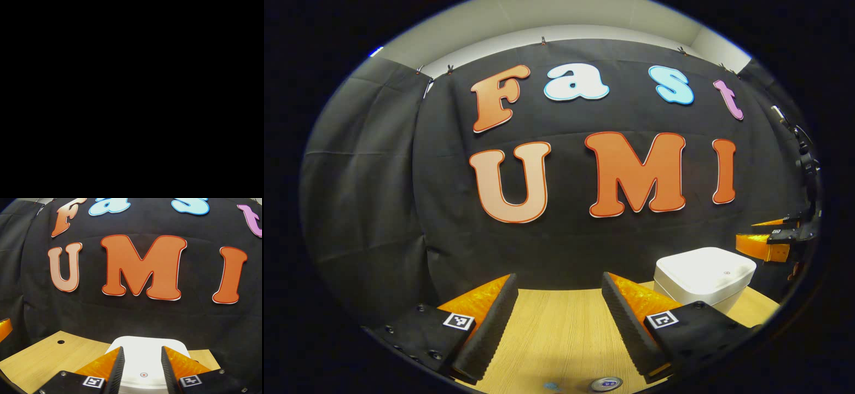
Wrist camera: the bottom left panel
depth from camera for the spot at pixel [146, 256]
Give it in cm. Maybe 45.4 cm.
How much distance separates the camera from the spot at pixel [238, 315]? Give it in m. Estimated at 0.399 m.
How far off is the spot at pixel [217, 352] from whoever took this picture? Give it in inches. About 17.3 in from the camera.
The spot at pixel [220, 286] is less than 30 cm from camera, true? Nope
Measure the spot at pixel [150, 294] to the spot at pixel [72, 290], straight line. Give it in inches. Estimated: 16.3 in.
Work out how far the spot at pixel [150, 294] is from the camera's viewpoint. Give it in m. About 0.493 m from the camera.
